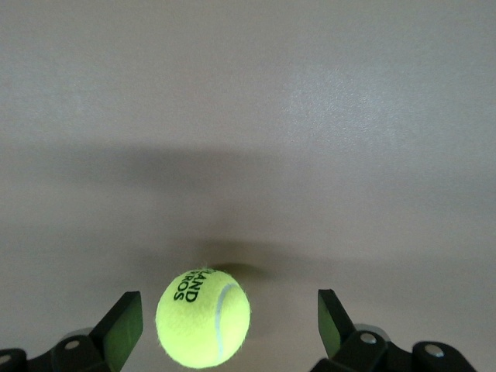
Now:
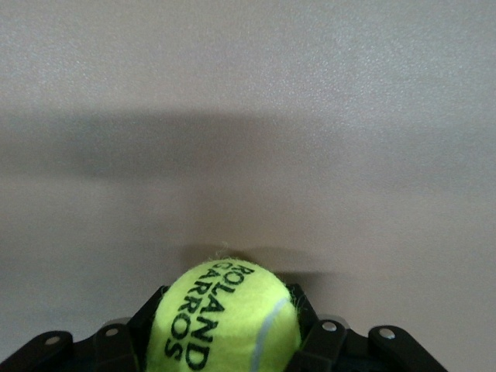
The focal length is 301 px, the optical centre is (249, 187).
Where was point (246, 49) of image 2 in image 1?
[221, 165]
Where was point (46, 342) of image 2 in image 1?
on the gripper
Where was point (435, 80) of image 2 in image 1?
[327, 185]
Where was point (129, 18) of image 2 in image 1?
[158, 146]
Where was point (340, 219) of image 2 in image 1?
[276, 262]
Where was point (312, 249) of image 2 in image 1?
[259, 280]
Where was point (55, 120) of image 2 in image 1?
[112, 198]
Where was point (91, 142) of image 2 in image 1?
[131, 211]
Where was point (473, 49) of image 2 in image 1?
[347, 169]
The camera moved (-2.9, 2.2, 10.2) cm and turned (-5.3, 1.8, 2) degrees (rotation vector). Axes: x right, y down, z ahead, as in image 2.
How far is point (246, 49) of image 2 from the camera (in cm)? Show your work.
Same point in image 1: (221, 165)
Lens distortion: small
Corrected for the turn = (221, 165) rotated by (5.3, -1.8, -2) degrees = (210, 138)
Parallax in y = 138 − 49 = 89 px
Pixels from centre = 138 − 187 = -49 px
Depth = (focal length × move down − pixels from centre × move ahead) / parallax = (301 × 2.2 − (-49) × 10.2) / 89 = (662.2 − (-499.8)) / 89 = 1162 / 89 = 13.1 cm
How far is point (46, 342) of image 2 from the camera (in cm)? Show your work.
Same point in image 1: it moves with the camera, so can't triangulate
Estimated depth ≈ 9.7 cm
